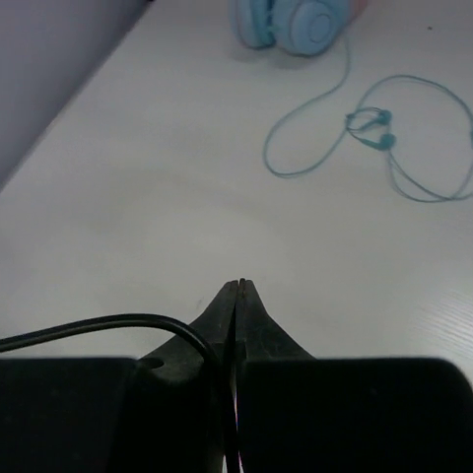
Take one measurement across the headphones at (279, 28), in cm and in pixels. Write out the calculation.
Real span ≈ 14.6 cm
Edge pixels: (232, 28), (343, 28)
Span in the image = 343 − 232 = 111 px
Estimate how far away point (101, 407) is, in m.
0.031
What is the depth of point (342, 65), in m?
0.484
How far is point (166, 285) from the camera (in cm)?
42.9
